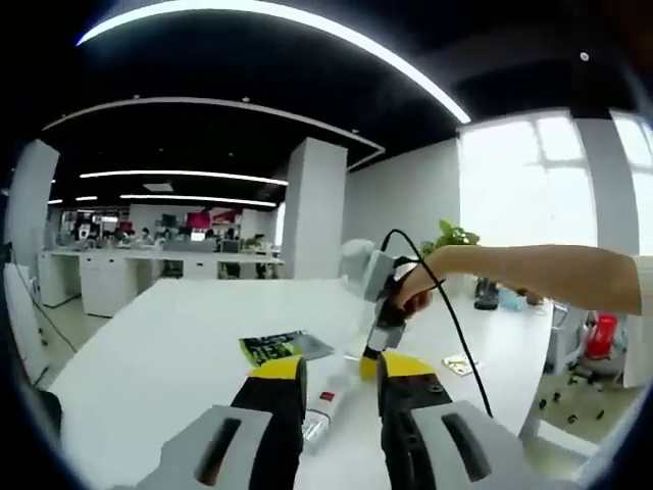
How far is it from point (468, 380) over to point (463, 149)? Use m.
roughly 2.769 meters
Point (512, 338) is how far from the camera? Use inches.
15.4 inches or so.
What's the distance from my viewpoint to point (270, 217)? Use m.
Estimated at 5.153 meters.
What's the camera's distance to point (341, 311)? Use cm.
Roughly 64.4 centimeters from the viewpoint.
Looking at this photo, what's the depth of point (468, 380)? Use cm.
Looks like 26.2 centimeters.
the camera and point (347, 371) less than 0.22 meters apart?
no
